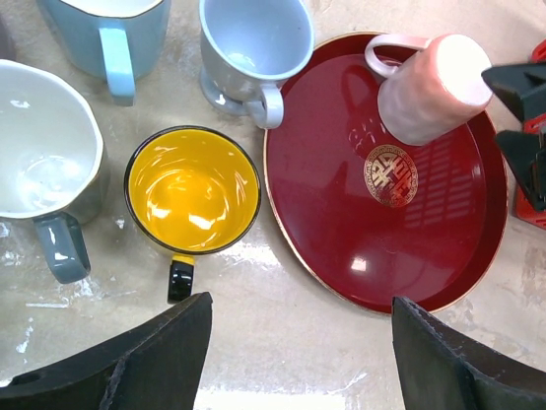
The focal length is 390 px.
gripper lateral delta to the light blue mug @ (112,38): 117 mm left
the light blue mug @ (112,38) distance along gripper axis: 165 mm
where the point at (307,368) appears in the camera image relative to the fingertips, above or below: Below
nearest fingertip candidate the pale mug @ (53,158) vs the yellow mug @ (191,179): The yellow mug
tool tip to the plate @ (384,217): 279 mm
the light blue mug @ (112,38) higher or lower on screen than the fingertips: Higher
